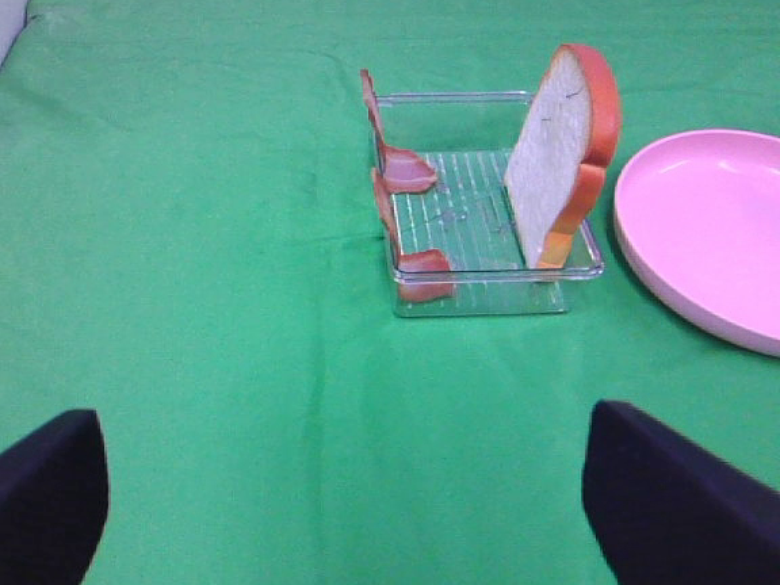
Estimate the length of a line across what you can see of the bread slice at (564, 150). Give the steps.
Physical size: about 13.9 cm
Edge pixels: (524, 254), (602, 54)
Size in the image = sqrt((602 - 524)^2 + (254 - 54)^2) = 215 px
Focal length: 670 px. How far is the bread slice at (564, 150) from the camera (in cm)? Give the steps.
Depth = focal length * physical size / size in the image = 670 * 13.9 / 215 = 43.3 cm
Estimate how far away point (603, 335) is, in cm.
43.9
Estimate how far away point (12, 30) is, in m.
0.66
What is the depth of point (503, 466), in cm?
37.7
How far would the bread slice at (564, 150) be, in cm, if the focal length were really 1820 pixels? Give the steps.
Depth = focal length * physical size / size in the image = 1820 * 13.9 / 215 = 117.7 cm
